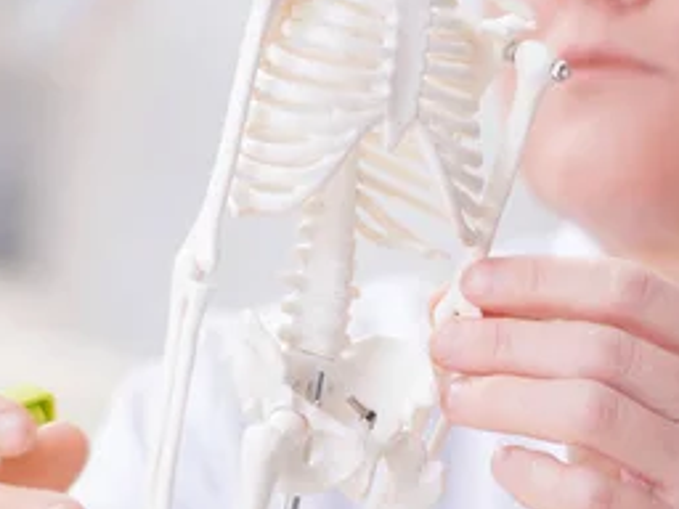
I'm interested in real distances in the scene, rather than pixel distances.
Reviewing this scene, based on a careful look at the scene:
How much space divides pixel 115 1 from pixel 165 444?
125 inches

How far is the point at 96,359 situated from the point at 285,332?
7.62ft

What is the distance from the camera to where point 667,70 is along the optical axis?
1222mm

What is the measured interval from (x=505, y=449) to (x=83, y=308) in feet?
10.9

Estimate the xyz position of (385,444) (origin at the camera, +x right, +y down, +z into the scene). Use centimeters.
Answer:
(2, 7, 75)

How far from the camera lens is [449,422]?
2.56ft

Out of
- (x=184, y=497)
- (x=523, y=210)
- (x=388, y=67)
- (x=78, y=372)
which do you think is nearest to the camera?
(x=388, y=67)

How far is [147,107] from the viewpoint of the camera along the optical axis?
4234 millimetres

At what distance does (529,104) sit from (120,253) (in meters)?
3.55

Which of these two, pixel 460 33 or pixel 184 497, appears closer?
pixel 460 33

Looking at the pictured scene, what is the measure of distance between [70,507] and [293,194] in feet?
0.60

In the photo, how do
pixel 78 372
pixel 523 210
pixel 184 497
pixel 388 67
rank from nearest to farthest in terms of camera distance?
pixel 388 67 < pixel 184 497 < pixel 78 372 < pixel 523 210

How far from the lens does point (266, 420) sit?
2.43ft

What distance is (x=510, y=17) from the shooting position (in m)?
0.77

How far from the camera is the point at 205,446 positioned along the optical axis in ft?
4.00

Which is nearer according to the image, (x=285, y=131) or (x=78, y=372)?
(x=285, y=131)

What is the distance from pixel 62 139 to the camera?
13.1 ft

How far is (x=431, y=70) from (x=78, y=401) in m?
2.13

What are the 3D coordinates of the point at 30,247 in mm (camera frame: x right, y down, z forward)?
(-625, -13, 4052)

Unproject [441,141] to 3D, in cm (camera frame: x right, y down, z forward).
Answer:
(4, -4, 75)

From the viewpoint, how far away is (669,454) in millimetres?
765

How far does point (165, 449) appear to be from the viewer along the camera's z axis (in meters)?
0.73

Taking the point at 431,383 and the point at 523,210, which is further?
the point at 523,210
